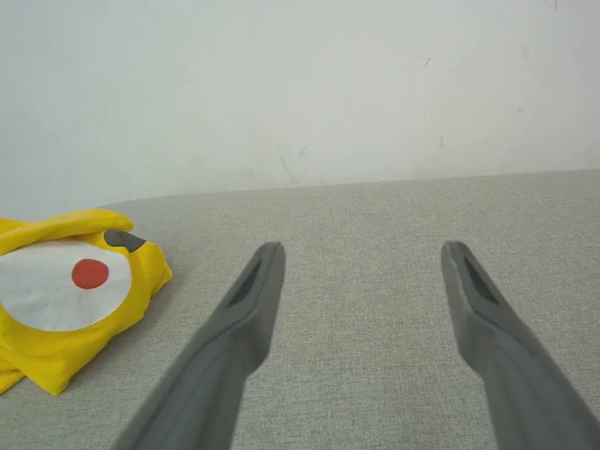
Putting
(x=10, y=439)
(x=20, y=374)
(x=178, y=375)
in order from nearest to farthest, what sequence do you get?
(x=178, y=375) → (x=10, y=439) → (x=20, y=374)

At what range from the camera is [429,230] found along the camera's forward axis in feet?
1.207

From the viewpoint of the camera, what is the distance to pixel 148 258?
13.11 inches

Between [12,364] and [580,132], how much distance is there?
2.443ft

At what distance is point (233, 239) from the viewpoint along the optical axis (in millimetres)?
413

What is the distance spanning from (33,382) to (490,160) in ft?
2.058

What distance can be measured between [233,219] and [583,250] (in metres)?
0.357

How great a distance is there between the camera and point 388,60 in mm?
546

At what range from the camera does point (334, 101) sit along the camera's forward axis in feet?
1.941

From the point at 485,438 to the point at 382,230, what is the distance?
0.209 m

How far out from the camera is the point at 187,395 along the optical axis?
0.067 meters

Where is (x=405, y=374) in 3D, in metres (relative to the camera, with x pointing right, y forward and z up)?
(0.066, 0.245, -0.095)

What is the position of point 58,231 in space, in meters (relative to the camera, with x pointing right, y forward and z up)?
(-0.170, 0.311, -0.004)

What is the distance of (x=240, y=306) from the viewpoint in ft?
0.278

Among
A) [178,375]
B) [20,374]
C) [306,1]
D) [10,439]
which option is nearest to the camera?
[178,375]

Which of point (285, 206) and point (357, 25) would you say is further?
point (357, 25)

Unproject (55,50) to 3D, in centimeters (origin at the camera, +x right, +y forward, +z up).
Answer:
(-34.8, 60.1, 25.0)

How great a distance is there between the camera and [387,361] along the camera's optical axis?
0.255 m

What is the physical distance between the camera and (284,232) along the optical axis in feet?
1.347

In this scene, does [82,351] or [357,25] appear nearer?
[82,351]

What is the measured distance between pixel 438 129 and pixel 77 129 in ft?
1.875

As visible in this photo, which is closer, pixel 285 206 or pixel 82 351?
pixel 82 351

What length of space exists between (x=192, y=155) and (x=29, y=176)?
0.924ft
